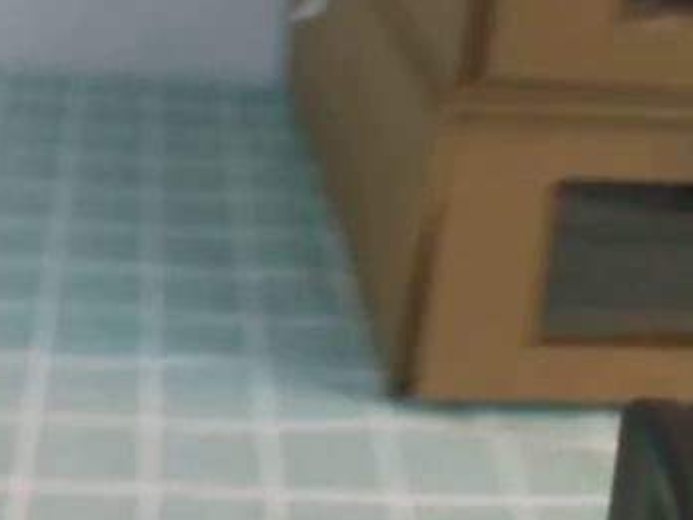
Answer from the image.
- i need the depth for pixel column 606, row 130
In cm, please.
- ~46.8 cm
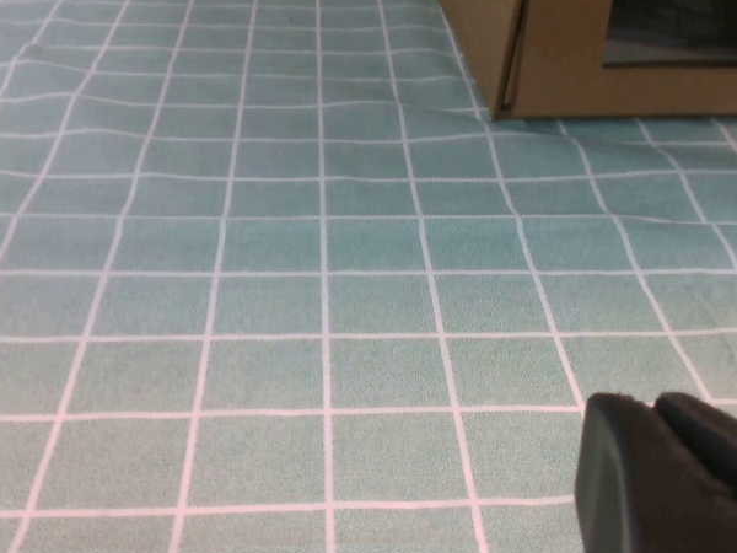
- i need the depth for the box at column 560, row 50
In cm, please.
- ~40.9 cm
